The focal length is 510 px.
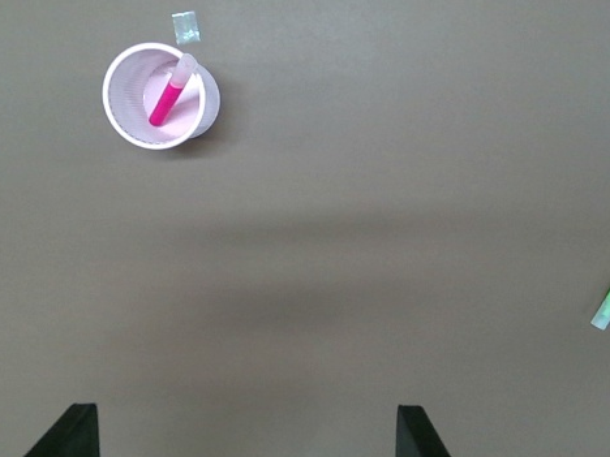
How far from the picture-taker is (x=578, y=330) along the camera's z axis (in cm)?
58.9

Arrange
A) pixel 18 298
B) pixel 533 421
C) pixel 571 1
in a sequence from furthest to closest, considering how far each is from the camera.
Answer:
pixel 533 421, pixel 18 298, pixel 571 1

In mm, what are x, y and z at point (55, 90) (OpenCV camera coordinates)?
(-261, -144, 512)

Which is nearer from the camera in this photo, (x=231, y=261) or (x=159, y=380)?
(x=231, y=261)

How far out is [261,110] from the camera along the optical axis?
0.52 m

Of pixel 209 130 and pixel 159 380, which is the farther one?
pixel 159 380

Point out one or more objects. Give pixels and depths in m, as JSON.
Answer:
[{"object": "pink cup", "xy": [128, 123], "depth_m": 0.460}]

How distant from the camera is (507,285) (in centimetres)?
57.4

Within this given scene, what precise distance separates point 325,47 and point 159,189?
22.9 cm

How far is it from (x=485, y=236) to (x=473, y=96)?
15.0cm

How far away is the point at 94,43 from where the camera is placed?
19.68 inches

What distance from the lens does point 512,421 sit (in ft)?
2.03

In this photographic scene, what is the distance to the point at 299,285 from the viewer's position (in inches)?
22.51

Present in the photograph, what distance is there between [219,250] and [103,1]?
281mm

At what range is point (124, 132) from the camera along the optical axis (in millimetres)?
439

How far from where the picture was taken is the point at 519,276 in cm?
57.2

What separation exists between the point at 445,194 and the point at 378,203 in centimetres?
7.1

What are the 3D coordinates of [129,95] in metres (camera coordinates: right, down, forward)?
(-0.168, -0.127, 0.474)
